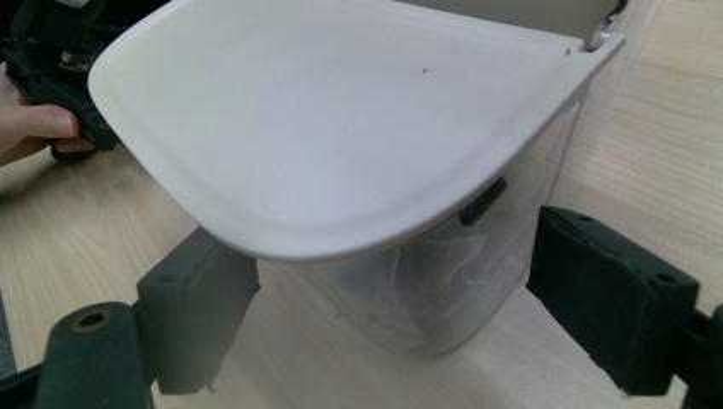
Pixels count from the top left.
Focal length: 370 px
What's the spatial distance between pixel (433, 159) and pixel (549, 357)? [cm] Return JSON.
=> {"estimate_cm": 12.1}
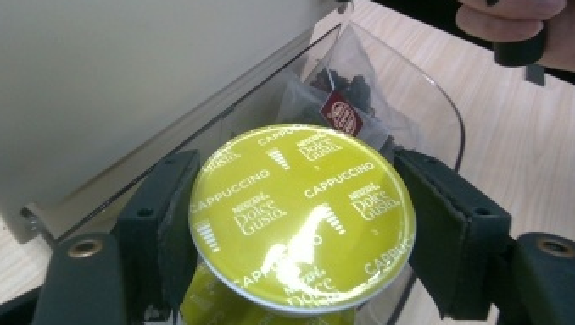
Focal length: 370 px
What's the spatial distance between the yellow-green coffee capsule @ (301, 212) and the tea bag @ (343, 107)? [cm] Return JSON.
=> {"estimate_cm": 9.4}
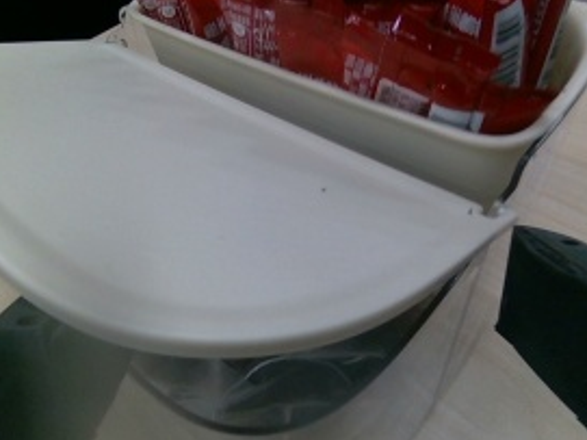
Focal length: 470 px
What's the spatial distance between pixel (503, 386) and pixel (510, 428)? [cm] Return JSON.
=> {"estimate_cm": 1.7}
